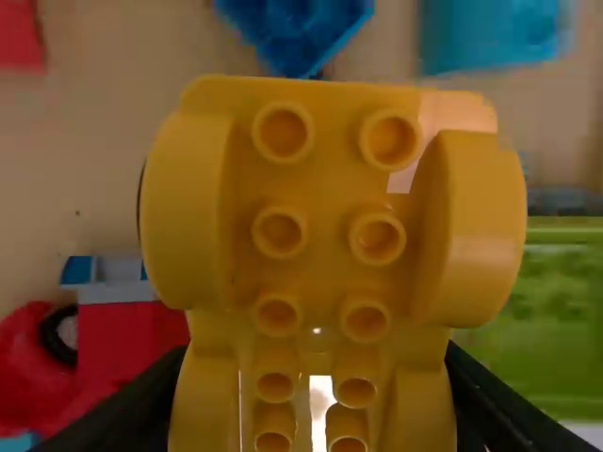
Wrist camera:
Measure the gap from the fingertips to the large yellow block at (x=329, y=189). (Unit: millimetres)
52 mm, roughly.
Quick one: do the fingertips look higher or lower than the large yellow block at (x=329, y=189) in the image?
The fingertips are lower in the image.
